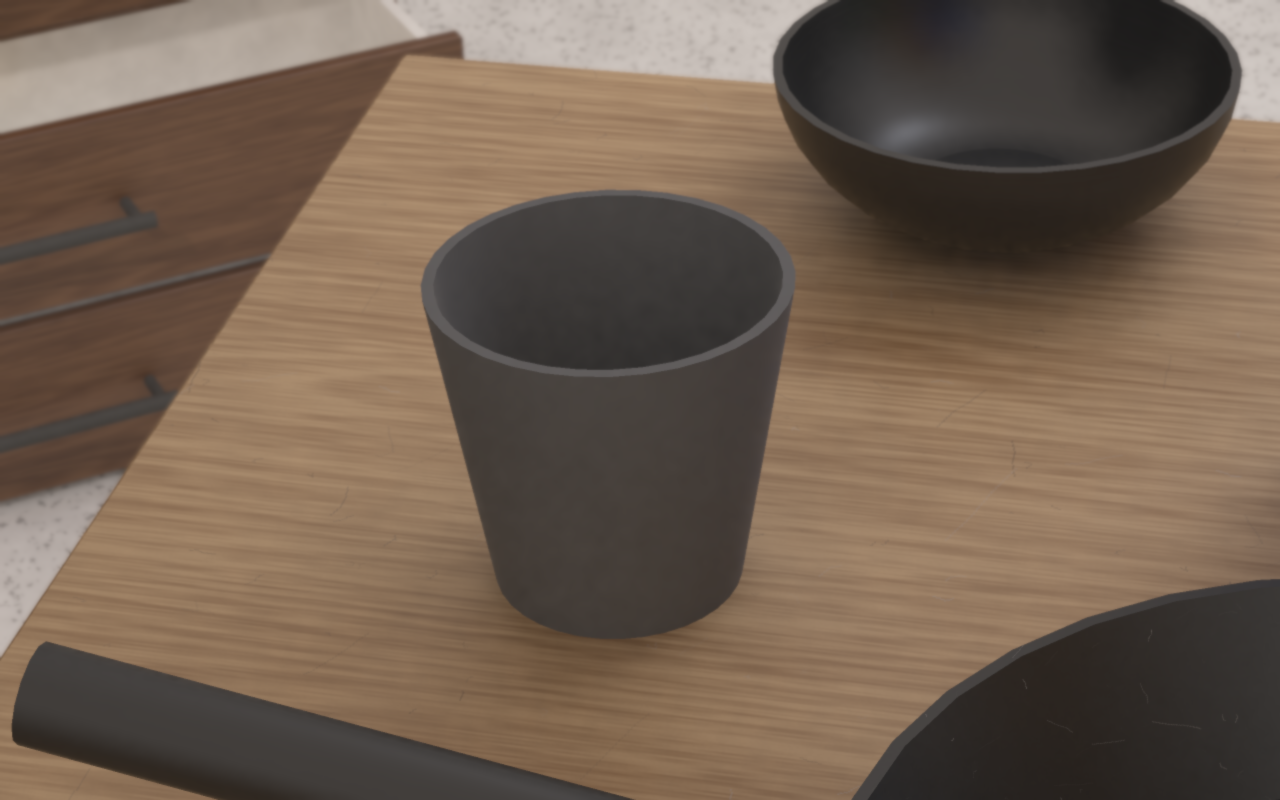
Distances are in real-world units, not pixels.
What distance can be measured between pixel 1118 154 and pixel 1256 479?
0.561ft

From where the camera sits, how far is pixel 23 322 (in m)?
1.936

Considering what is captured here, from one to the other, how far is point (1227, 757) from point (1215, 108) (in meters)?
0.284

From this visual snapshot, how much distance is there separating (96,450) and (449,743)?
4.335 ft

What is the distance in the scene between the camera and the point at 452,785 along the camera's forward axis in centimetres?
61.0

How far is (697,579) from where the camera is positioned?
74.2 cm

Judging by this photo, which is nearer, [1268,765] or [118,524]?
[1268,765]

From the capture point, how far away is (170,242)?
1948mm

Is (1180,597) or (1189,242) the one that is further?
(1189,242)

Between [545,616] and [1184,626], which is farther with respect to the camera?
[545,616]

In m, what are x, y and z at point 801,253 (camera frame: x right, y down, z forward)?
(0.048, -0.043, 0.905)

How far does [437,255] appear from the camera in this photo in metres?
0.740

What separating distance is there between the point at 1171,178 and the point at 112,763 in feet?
1.259

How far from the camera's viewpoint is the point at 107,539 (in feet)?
2.588

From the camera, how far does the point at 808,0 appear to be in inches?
103.00

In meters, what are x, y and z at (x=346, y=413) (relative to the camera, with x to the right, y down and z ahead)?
(-0.080, 0.004, 0.837)

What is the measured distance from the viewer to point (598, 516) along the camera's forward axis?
28.31 inches
